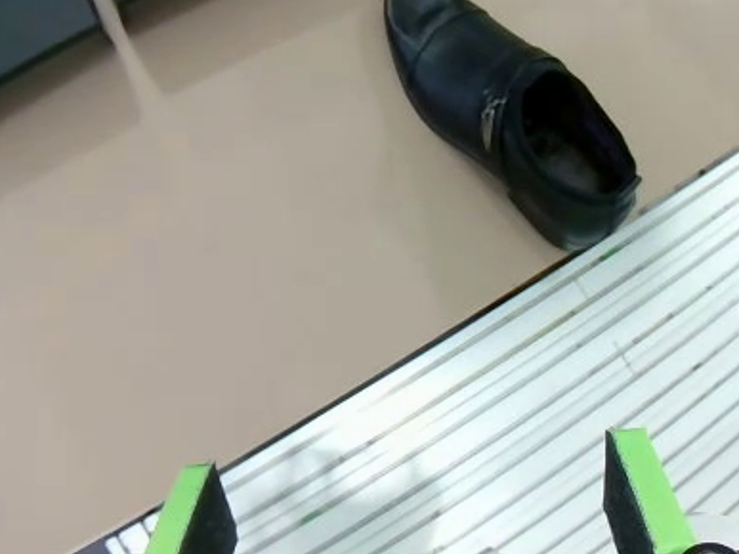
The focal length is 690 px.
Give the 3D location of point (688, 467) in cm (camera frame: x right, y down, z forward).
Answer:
(32.8, 19.8, 64.5)

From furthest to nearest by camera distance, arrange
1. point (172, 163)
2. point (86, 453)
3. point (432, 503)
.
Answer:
point (432, 503)
point (172, 163)
point (86, 453)

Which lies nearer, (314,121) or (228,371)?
(228,371)

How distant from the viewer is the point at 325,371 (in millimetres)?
509

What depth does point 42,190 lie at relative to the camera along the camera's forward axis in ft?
1.714

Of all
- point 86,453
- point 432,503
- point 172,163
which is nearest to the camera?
point 86,453

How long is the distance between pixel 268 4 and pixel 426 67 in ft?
0.517

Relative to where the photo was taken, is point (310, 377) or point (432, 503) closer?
point (310, 377)

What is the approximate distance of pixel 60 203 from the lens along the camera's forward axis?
0.521 m

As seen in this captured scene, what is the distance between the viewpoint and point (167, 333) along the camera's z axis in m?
0.507

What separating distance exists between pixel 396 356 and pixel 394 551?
0.732ft

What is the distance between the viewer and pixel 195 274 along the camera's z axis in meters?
0.517

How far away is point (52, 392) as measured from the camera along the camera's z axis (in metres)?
0.493

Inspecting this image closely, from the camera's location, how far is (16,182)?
0.522 meters

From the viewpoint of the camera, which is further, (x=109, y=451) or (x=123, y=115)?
(x=123, y=115)

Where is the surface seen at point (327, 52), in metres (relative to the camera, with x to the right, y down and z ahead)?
(-0.037, -0.188, 0.560)

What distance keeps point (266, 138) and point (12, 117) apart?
0.749 ft

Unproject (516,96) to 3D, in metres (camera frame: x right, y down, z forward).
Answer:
(0.103, -0.127, 0.468)

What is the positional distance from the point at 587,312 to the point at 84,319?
0.469 m

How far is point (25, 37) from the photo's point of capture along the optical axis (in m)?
0.472

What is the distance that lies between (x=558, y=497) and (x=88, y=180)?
51.5 cm

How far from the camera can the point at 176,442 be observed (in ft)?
1.615

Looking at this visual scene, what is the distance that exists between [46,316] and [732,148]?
2.000 ft
